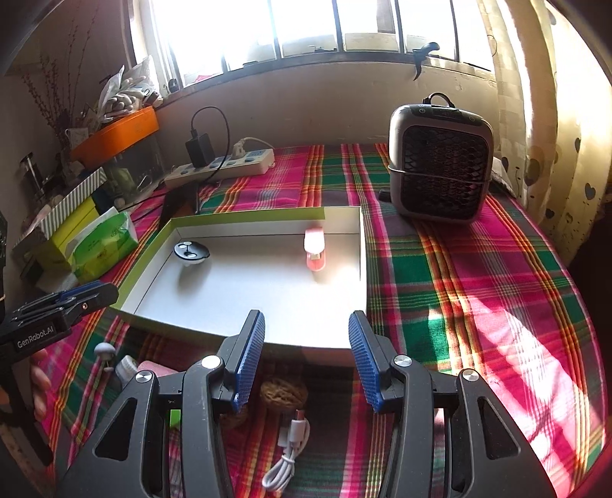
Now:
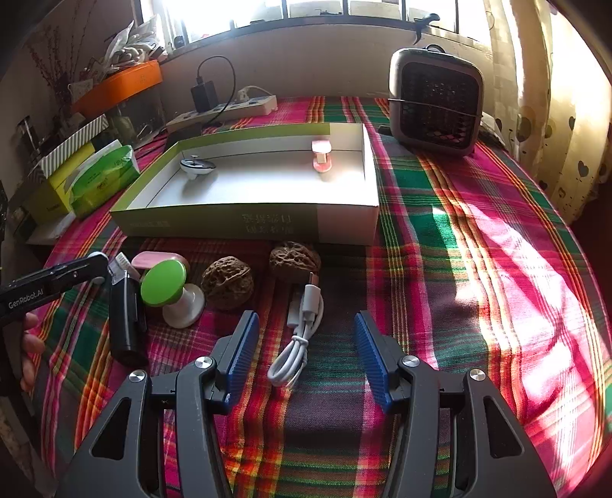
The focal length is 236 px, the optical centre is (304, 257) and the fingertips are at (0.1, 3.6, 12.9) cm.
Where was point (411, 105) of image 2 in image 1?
[413, 176]
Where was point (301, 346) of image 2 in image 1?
[288, 464]
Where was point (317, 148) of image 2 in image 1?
[309, 247]
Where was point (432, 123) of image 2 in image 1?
[435, 195]
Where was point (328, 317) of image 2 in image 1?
[313, 440]
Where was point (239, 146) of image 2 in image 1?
[233, 228]
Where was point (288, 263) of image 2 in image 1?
[276, 402]
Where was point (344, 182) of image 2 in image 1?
[338, 284]
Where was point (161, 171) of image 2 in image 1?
[156, 253]
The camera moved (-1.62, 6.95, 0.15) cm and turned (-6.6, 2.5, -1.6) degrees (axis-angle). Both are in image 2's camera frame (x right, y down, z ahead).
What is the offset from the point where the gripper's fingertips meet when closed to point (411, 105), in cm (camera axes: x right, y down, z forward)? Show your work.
Match in image 1: (413, 176)
Lens distortion: too large to triangulate
Depth ≈ 21.0 cm
Right of the camera ≈ 12.4 cm
Down from the camera ≈ -17.6 cm
From the fingertips = (right, down, depth) - fingertips = (12.4, -17.6, 21.0) - (0.1, 3.6, 12.9) = (12.3, -21.2, 8.1) cm
Would closing now pinch that exact spot? no
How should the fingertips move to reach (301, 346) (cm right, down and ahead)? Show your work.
Match in image 1: (288, 464)
Lens distortion: too large to triangulate
Depth ≈ 11.4 cm
Right of the camera ≈ -0.2 cm
Down from the camera ≈ 4.5 cm
From the fingertips = (right, down, depth) - fingertips = (-0.2, 4.5, 11.4) - (0.1, 3.6, 12.9) = (-0.3, 0.9, -1.5) cm
Would closing now pinch that exact spot? yes
